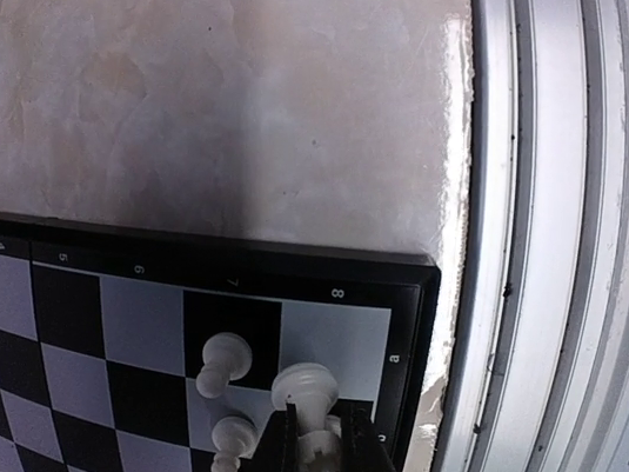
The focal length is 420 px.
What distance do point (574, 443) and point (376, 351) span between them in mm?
111

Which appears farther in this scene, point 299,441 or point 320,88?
point 320,88

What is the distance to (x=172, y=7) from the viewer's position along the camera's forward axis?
0.12 meters

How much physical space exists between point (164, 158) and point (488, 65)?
4.50 inches

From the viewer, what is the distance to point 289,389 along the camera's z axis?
10.9cm

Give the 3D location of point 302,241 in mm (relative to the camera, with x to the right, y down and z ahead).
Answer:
(-4, 2, 136)

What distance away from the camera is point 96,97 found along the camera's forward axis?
0.435ft

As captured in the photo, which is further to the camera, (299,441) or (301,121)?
(301,121)

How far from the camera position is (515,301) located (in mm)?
135

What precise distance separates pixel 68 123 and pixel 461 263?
15.2cm

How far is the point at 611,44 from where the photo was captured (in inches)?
4.47

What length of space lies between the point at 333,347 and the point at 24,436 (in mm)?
155

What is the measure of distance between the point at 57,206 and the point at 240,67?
3.52 inches

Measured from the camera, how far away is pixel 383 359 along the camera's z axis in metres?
0.12

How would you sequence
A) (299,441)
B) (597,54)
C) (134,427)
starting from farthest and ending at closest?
(134,427)
(597,54)
(299,441)

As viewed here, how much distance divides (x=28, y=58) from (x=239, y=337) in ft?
0.46

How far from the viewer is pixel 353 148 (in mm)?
130

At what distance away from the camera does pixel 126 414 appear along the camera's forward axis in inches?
5.36

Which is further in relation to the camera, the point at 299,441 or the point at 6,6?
the point at 6,6

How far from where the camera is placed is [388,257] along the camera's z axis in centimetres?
12.8

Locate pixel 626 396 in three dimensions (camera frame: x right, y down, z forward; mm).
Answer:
(135, 71, 136)

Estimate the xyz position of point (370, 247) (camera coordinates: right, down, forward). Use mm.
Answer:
(18, 4, 135)

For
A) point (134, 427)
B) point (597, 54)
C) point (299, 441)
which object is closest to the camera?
point (299, 441)
